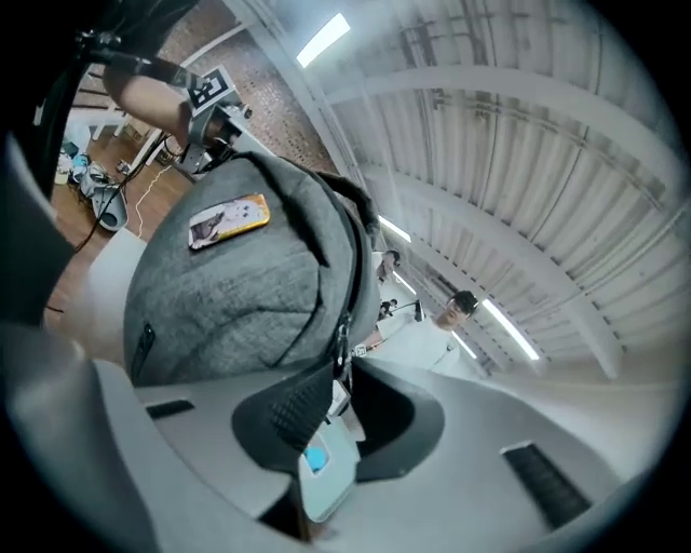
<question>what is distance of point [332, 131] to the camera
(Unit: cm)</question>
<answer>Approx. 254 centimetres.</answer>
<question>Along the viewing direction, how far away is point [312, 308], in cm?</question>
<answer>Approx. 11 centimetres.</answer>
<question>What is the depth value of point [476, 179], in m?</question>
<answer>Approx. 1.43 metres.</answer>
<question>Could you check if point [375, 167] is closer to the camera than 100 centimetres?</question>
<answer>No.</answer>
